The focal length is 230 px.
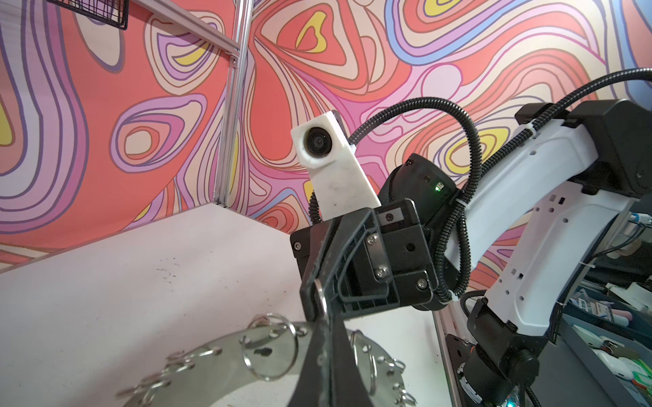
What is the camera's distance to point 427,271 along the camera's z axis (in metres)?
0.162

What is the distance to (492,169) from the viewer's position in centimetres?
26.4

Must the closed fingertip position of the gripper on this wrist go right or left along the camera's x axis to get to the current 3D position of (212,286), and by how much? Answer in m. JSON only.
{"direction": "left", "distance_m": 0.221}

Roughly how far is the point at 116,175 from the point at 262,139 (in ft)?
1.233

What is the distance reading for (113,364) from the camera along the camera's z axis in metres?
0.285

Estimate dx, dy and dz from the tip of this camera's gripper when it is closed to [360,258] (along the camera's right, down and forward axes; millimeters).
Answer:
(22, -14, 55)

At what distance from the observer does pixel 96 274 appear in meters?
0.396

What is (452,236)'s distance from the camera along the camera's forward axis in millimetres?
245

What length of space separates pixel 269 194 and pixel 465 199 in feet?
2.138

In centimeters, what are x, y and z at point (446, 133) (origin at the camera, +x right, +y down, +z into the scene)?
(30.7, -16.2, 58.9)

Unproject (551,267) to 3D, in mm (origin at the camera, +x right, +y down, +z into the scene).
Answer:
(293, 82, 298)

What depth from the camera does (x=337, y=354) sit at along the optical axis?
0.072 metres

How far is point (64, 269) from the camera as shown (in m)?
0.389

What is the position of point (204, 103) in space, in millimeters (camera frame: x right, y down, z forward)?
(-357, -261, 662)

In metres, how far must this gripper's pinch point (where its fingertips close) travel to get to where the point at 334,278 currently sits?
0.021

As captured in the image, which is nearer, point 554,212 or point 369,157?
point 554,212

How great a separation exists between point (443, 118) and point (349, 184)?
20.41 inches

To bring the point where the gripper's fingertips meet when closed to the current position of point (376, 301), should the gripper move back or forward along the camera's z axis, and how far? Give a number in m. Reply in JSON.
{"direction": "forward", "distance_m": 0.045}

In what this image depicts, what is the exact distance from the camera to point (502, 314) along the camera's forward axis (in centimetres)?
33.3

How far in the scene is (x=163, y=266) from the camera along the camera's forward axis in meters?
0.453

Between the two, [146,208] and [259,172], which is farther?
[259,172]

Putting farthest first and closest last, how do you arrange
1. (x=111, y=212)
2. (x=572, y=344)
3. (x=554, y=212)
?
1. (x=572, y=344)
2. (x=111, y=212)
3. (x=554, y=212)

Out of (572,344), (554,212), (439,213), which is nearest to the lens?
(439,213)

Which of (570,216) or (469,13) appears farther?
(469,13)

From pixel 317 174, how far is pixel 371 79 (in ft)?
1.753

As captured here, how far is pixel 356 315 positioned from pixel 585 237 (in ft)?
1.143

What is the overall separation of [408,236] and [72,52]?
0.600 meters
